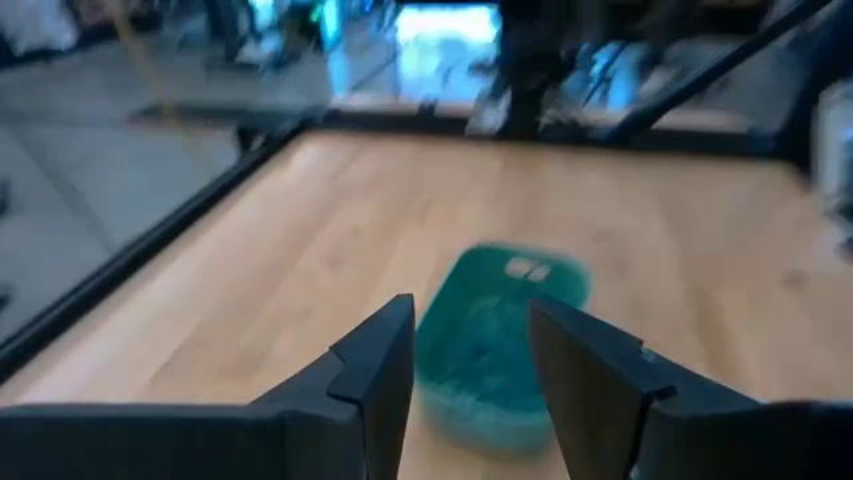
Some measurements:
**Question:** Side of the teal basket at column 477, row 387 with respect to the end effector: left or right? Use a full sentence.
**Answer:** With respect to the fingers, the teal basket at column 477, row 387 is located on the right.

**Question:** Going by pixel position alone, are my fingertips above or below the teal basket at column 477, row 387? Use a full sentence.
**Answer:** In the image, the fingertips are above the teal basket at column 477, row 387.

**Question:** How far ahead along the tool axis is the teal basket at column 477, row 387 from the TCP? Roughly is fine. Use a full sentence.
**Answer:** In the pointing direction, the distance still to close between the jaws and the teal basket at column 477, row 387 is 16 cm.

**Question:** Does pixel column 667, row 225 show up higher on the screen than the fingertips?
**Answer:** Yes.

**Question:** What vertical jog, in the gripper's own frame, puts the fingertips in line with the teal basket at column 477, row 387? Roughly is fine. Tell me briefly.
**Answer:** It's 15 cm down in the gripper's frame.

